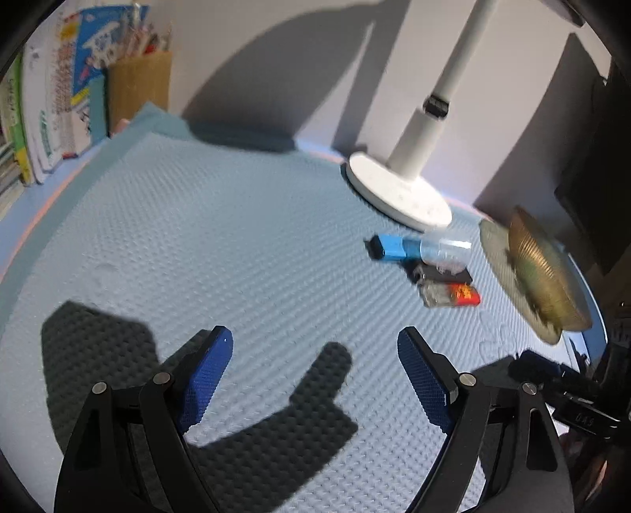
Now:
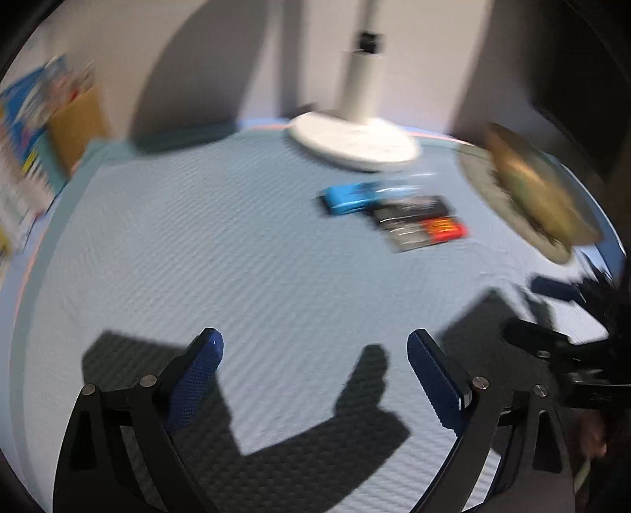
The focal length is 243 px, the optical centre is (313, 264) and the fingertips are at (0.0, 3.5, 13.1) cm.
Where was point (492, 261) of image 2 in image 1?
[495, 330]
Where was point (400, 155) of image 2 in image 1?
[436, 218]
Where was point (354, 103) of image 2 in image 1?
[410, 158]
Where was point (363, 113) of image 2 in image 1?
[415, 169]
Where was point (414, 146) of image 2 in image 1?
[449, 212]
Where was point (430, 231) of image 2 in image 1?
[453, 294]
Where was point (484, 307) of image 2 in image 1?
[483, 367]
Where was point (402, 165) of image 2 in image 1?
[438, 228]
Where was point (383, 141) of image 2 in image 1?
[424, 201]
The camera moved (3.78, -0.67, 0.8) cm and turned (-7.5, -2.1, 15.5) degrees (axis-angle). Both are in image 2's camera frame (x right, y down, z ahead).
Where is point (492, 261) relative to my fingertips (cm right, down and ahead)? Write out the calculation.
Same point in image 1: (495, 330)
Lens distortion: too large to triangulate
Depth: about 17.8 cm
Right of the camera: about 16.3 cm
Down from the camera: about -0.3 cm
From the fingertips = (right, down, depth) - fingertips = (16.3, -0.3, 17.8) - (0.0, 3.5, 13.1) = (16.3, -3.8, 4.7) cm
Between the fingers? no
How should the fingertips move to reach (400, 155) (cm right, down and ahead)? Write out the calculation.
Same point in image 1: (436, 218)
Lens distortion: too large to triangulate
Depth: about 23.1 cm
Right of the camera: about 9.4 cm
Down from the camera: about -11.6 cm
From the fingertips = (right, down, depth) - fingertips = (9.4, -11.6, 23.1) - (0.0, 3.5, 13.1) = (9.4, -15.1, 10.0) cm
Between the fingers? no
